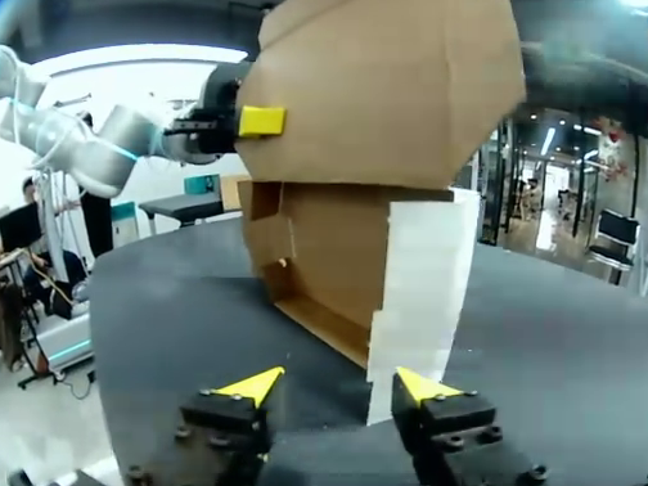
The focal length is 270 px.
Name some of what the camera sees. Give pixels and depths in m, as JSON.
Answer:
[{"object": "box", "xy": [382, 80], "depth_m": 0.127}]

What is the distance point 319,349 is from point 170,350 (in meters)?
0.144

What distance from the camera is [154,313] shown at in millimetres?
274

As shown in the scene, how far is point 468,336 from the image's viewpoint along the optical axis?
229 mm

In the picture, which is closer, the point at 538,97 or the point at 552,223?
the point at 538,97

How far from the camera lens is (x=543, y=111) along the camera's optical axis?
3.233 meters

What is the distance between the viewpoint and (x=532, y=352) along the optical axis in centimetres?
18.7

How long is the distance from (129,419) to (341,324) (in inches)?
8.14

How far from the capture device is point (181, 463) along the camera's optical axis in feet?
0.140

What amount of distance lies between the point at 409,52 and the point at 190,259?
473mm

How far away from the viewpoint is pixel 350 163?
0.155m

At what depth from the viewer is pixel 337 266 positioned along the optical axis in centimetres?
24.9

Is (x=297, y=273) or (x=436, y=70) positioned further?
(x=297, y=273)

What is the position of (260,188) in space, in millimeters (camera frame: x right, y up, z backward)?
(-66, 58, -273)

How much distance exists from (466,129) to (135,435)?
0.860 ft

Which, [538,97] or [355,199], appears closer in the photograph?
[355,199]

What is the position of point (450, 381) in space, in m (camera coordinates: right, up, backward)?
(0.099, -0.107, -0.174)

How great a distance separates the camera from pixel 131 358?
193mm
